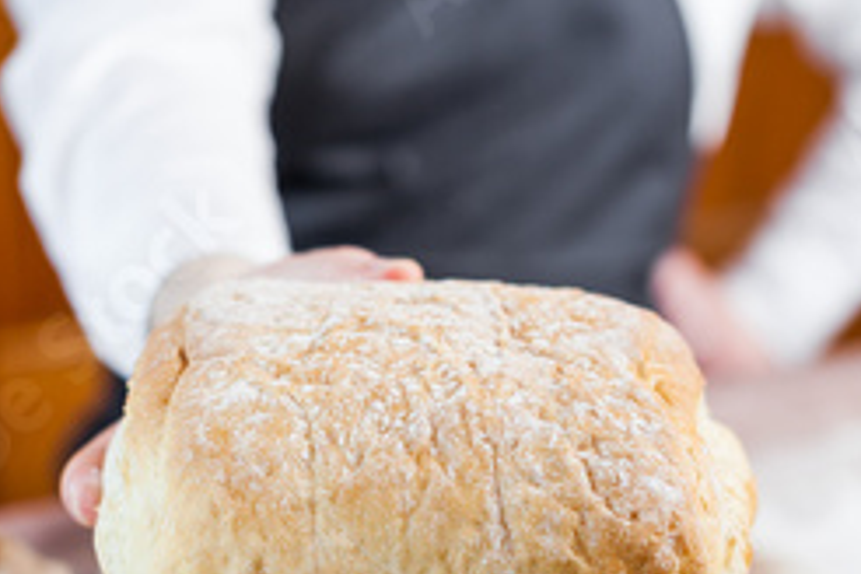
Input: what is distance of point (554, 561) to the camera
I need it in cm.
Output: Roughly 95.7 centimeters.
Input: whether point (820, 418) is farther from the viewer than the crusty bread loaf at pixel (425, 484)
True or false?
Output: True.
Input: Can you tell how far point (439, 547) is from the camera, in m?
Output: Roughly 0.954 meters.
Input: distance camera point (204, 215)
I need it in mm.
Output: Roughly 1182 millimeters.
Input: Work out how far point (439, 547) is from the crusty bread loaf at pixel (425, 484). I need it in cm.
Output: Roughly 2.4 centimeters.
